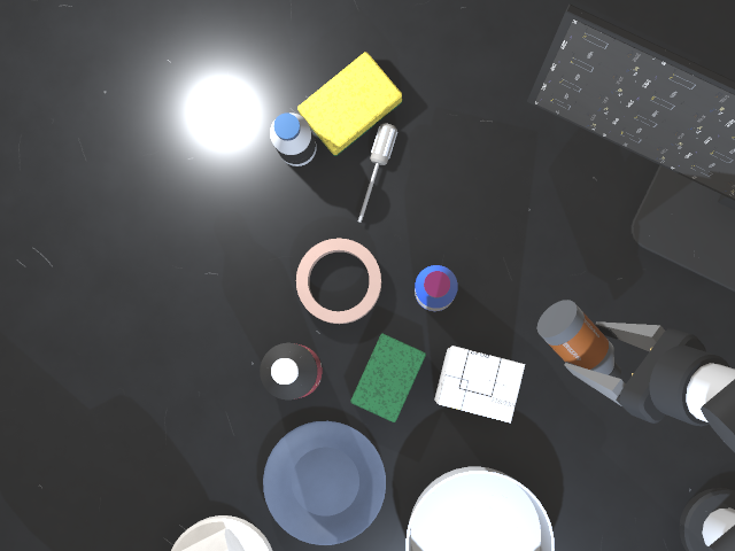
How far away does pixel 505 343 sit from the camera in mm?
1504

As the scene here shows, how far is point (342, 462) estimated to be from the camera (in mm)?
1496

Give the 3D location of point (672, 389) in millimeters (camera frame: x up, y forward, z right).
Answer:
(-112, 1195, 300)

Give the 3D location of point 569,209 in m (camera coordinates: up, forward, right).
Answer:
(0.082, 1.515, 0.251)

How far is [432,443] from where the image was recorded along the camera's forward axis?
4.915 feet

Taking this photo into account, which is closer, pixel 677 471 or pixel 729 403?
pixel 729 403

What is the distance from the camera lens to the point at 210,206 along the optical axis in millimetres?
1531

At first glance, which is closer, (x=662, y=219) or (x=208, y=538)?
(x=208, y=538)

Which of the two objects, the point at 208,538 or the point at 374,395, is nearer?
the point at 208,538

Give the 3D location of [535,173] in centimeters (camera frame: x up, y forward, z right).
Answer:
(12.7, 152.0, 21.0)

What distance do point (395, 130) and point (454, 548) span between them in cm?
51.9

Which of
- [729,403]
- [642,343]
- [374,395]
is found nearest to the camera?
[729,403]

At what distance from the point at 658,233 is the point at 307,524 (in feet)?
1.838

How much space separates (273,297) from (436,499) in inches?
12.62

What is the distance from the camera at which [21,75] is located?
155.3 cm

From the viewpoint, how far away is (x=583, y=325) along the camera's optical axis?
1.337 meters

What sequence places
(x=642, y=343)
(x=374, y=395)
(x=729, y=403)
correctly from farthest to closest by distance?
(x=374, y=395) → (x=642, y=343) → (x=729, y=403)

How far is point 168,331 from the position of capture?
152.1cm

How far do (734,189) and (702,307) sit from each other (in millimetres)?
188

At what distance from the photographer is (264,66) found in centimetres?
154.3

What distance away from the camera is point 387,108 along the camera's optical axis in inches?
58.98

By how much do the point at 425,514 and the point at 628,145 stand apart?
50.7cm

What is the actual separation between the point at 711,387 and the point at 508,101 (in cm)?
51.2
